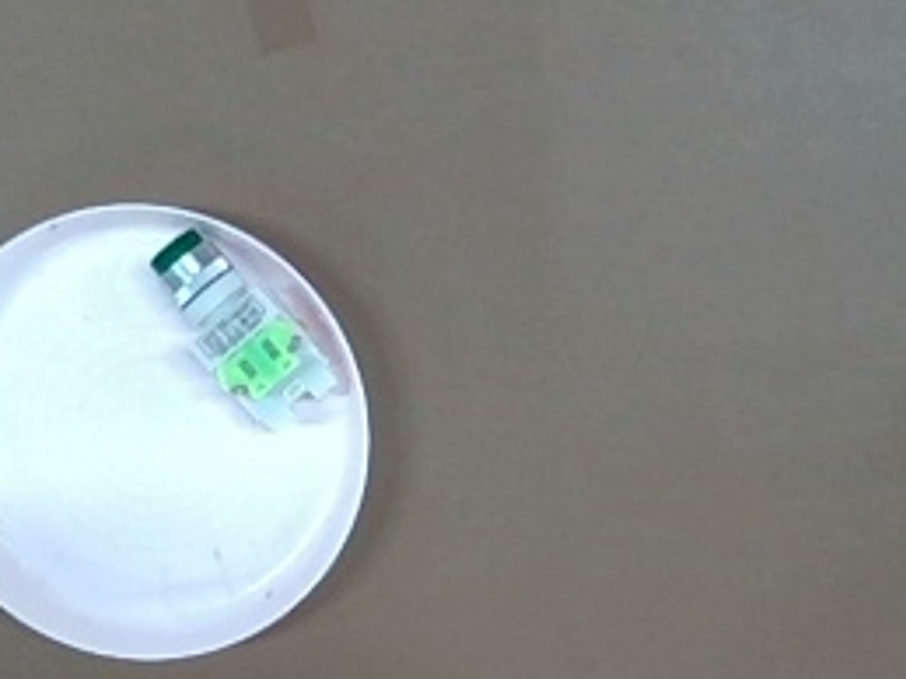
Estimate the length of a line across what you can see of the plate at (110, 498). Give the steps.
Actual size ≈ 18.4 cm
Edges: (141, 208), (141, 659)
Size in pixels = 659 - 208 = 451 px
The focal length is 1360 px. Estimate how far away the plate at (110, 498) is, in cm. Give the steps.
Depth = focal length · actual size / size in pixels = 1360 · 18.4 / 451 = 55.5 cm
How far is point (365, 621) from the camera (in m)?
0.569
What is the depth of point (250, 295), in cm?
52.2
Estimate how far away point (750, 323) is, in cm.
54.3
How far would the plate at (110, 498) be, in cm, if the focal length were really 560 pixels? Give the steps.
Depth = focal length · actual size / size in pixels = 560 · 18.4 / 451 = 22.8 cm
